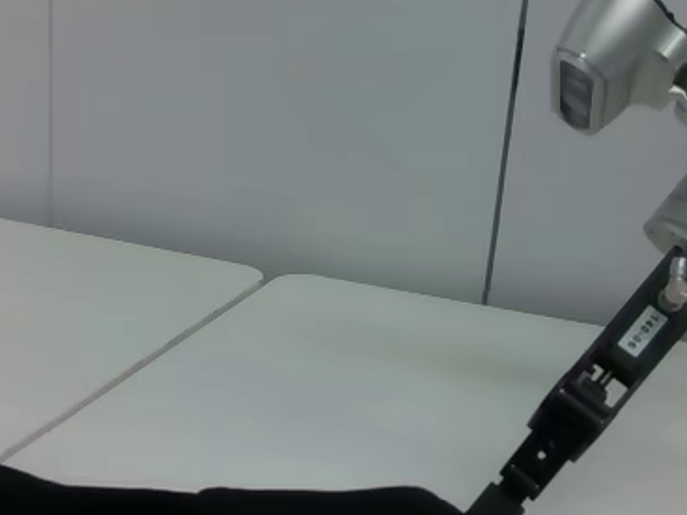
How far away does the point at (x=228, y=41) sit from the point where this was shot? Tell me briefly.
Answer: Approximately 87.4 cm.
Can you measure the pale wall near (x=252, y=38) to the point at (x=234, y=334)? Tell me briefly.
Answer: Straight line: 25.0 cm.
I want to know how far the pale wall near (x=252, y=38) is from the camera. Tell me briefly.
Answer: Roughly 86.9 cm.
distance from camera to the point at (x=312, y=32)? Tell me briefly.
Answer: That's 85.6 cm.
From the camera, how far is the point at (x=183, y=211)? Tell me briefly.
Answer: The point at (x=183, y=211) sits about 92.3 cm away.
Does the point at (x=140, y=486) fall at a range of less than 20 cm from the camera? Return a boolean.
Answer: false
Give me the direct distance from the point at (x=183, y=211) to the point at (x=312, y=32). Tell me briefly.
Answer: About 18.2 cm, straight-line.
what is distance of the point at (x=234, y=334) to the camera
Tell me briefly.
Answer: Close to 75.0 cm.
